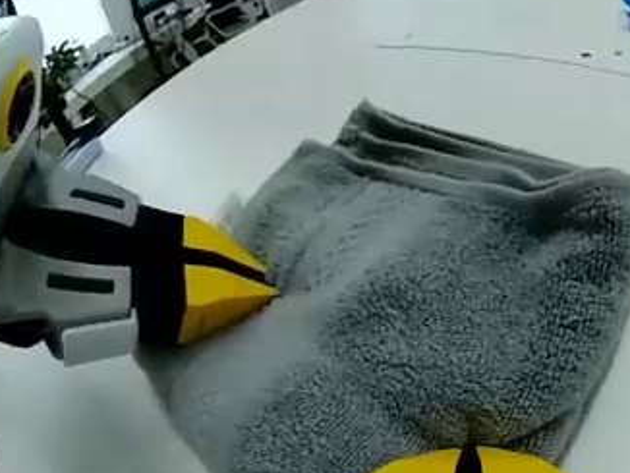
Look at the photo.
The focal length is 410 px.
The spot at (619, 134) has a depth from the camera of 20 cm.
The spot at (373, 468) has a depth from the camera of 11 cm.
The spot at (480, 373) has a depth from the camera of 11 cm.
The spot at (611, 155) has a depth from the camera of 19 cm.
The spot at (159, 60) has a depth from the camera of 177 cm.
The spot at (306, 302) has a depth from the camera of 17 cm.
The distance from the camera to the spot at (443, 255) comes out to 14 cm.
